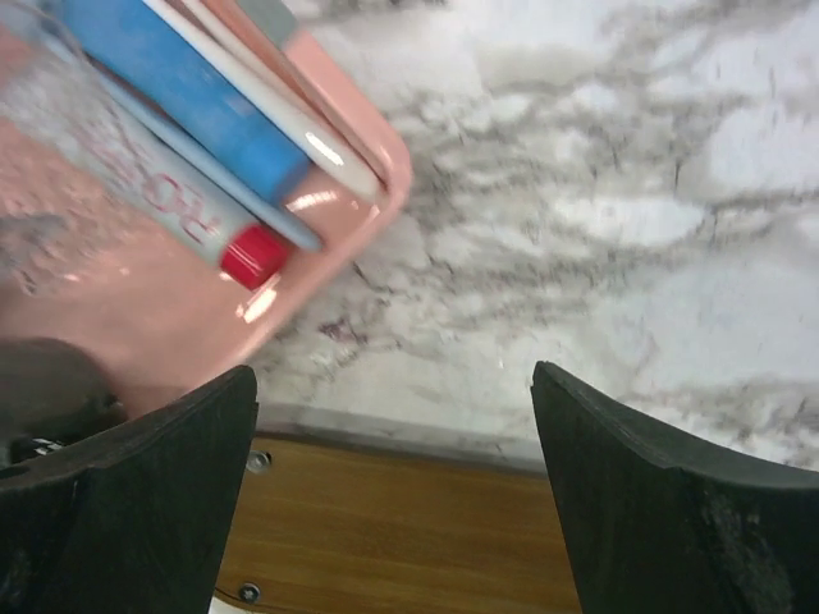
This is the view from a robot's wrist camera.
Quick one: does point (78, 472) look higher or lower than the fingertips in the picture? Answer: lower
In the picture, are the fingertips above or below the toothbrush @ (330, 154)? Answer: below
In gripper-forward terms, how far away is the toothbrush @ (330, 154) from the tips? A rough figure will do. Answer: 12 cm
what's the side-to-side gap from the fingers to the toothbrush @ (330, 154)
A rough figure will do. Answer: 3 cm left
